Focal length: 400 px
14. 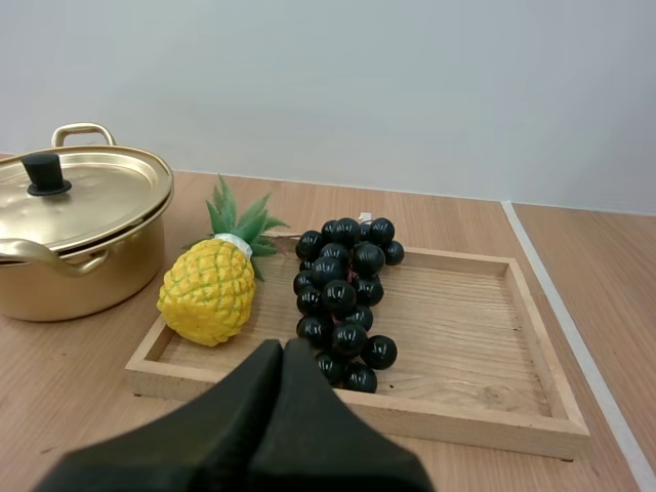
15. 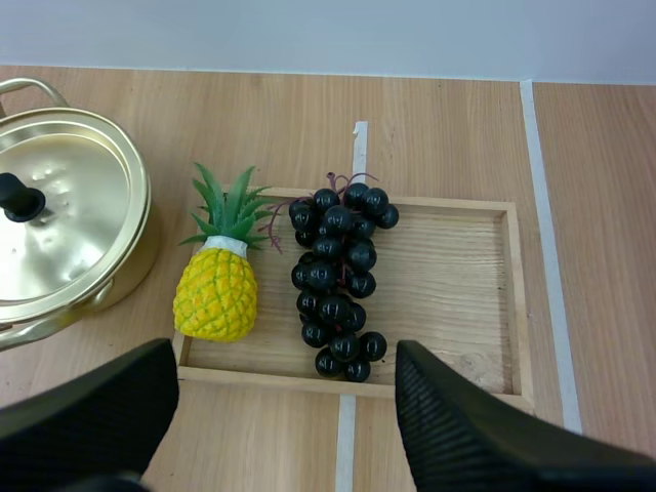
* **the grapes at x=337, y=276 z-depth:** 28.1 cm
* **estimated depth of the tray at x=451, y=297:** 31.6 cm
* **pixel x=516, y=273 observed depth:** 30.5 cm
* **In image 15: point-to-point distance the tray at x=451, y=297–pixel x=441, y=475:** 24.8 cm
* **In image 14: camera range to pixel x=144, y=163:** 34.1 cm
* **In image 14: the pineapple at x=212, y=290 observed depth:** 23.5 cm
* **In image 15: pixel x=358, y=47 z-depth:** 37.8 cm
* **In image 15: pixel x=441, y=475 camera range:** 8.0 cm
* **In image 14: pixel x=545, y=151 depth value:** 43.3 cm
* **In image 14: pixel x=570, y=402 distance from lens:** 22.5 cm
